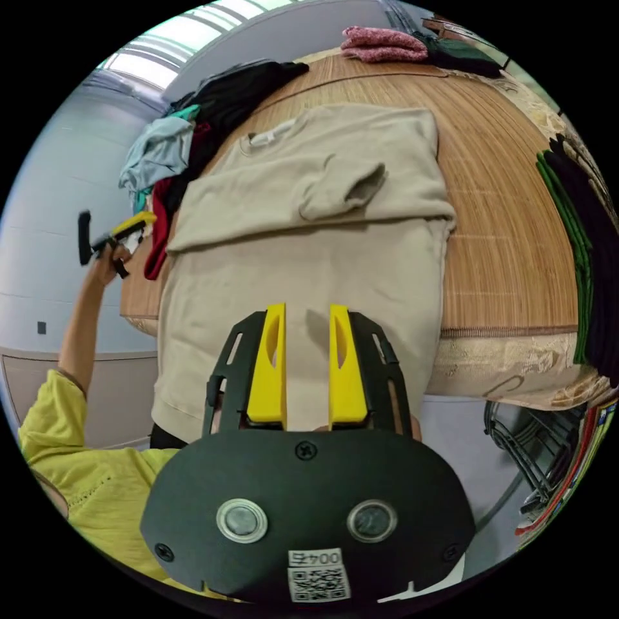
Which one is more distant from the lens: the spot at pixel column 380, row 225 or the spot at pixel column 318, row 251?
Answer: spot at pixel column 318, row 251
Which one is more distant from the lens: the spot at pixel column 316, row 205 or the spot at pixel column 215, row 337?
Answer: spot at pixel column 215, row 337
Which one is more distant from the lens: the spot at pixel column 463, row 277 or the spot at pixel column 172, row 433?
Answer: spot at pixel column 172, row 433
